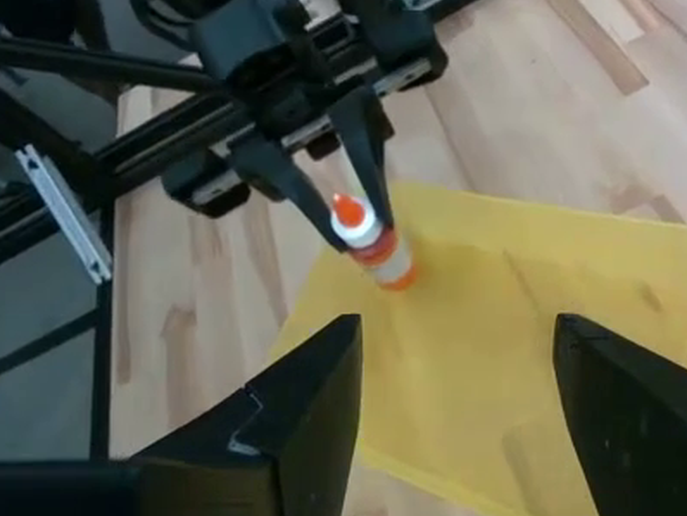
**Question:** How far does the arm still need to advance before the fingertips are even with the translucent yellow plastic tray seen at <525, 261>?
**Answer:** Still 0.291 metres.

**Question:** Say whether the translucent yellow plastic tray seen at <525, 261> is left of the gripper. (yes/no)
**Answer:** No.

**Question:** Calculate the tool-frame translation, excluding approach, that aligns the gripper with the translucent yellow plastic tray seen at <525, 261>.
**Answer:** You'd move 0.070 metres right and 0.099 metres down.

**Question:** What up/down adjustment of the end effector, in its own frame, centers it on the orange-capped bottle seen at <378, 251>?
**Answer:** The gripper should go 0.064 metres down.

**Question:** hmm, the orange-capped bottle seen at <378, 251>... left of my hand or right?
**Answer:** Easy: left.

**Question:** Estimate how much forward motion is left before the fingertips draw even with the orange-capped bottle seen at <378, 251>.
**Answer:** Approximately 0.219 metres.

